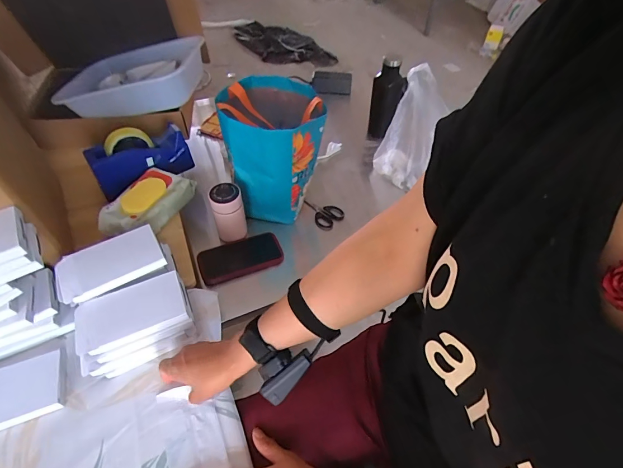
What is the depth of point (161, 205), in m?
0.701
